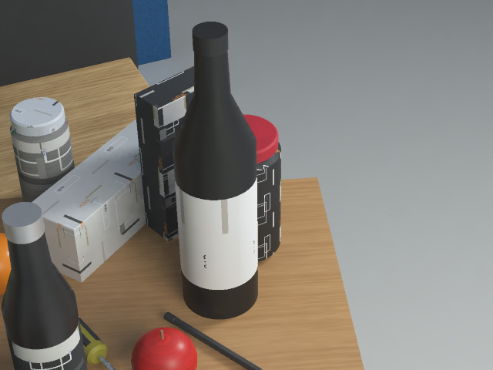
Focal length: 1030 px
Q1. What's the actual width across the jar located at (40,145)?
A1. 5.9 cm

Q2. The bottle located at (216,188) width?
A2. 7.4 cm

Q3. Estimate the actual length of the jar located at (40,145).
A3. 9.6 cm

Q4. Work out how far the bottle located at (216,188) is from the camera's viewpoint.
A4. 91.6 cm

